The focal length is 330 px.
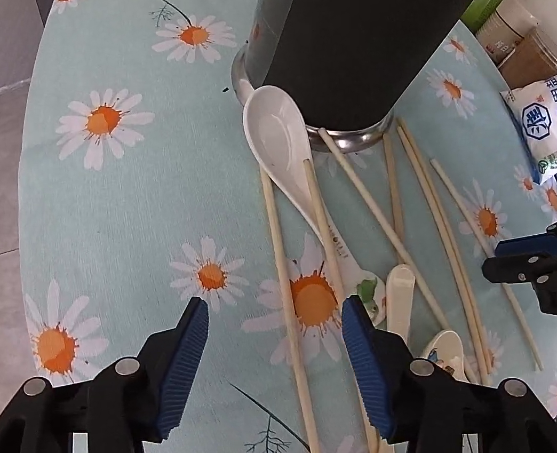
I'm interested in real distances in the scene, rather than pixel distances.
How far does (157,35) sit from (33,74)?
99 millimetres

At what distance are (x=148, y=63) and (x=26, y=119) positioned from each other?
0.092 metres

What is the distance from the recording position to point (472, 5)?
11.70 inches

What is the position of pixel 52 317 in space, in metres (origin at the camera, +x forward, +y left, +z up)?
(0.132, 0.113, -0.046)

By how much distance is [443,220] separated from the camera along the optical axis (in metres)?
0.200

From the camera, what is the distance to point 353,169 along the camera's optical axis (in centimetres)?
18.8

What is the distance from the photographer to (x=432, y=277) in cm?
18.7

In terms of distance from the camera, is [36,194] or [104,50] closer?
[36,194]

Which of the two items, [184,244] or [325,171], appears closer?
[184,244]

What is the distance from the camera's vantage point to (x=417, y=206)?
0.662ft

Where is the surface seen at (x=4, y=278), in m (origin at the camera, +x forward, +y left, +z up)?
(0.841, 0.951, -0.185)

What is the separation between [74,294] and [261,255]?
98mm

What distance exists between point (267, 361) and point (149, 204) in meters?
0.100

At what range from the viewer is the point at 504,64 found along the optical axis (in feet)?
0.946

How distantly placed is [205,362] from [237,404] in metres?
0.026

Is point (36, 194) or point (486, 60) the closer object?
point (36, 194)

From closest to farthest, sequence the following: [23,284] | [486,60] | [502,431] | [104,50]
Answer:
[502,431] < [23,284] < [104,50] < [486,60]

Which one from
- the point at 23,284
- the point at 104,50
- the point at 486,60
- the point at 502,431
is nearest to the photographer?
the point at 502,431

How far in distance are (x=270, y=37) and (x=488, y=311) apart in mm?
219

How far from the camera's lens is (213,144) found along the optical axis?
183 mm

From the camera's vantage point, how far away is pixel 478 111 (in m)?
0.261

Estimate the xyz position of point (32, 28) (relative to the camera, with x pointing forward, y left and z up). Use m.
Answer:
(0.840, 0.964, 0.773)

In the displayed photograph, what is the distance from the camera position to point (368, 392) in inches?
3.06
